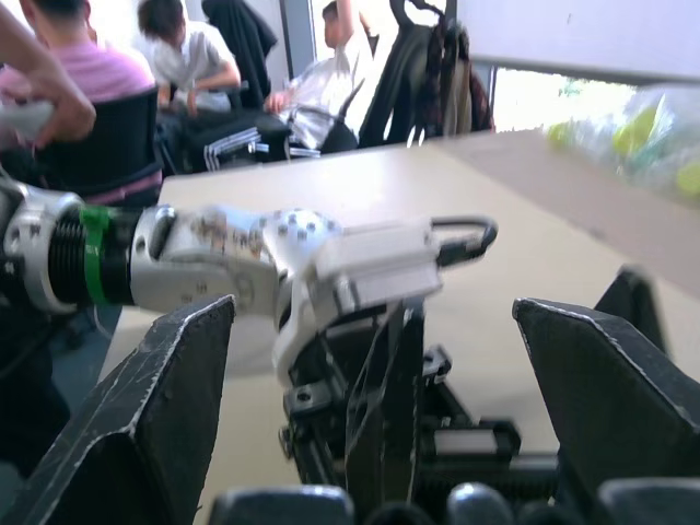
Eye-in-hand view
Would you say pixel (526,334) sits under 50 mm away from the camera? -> no
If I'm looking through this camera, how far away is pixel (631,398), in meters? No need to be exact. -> 0.07
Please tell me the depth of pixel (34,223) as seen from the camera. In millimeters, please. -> 207
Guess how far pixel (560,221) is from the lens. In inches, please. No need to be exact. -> 15
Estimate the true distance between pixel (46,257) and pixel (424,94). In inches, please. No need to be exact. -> 33
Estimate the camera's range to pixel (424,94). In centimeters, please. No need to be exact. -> 89
